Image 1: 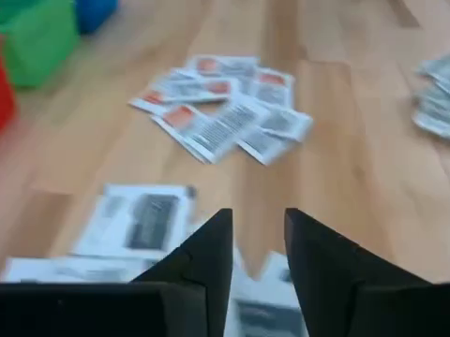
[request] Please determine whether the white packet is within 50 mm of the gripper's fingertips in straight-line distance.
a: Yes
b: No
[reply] b: No
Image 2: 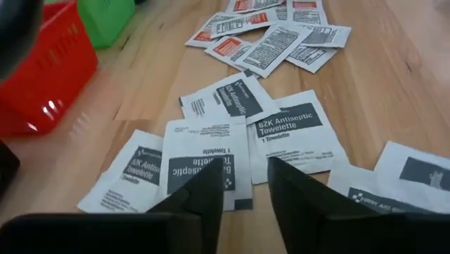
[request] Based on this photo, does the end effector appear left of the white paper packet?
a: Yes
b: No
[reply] a: Yes
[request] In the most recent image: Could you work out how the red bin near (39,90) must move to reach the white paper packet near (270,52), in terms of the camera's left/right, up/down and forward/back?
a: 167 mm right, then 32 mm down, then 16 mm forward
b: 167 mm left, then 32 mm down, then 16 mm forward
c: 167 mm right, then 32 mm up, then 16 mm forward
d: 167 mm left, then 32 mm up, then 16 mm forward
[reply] c: 167 mm right, then 32 mm up, then 16 mm forward
